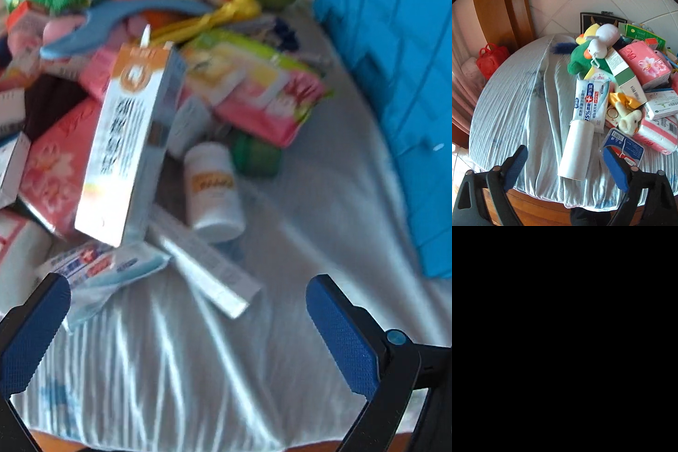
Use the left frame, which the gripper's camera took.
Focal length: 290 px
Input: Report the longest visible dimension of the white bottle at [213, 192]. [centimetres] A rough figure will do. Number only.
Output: 9
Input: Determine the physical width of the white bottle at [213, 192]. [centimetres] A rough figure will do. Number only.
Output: 4
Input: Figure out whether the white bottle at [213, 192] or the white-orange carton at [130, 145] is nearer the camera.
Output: white-orange carton
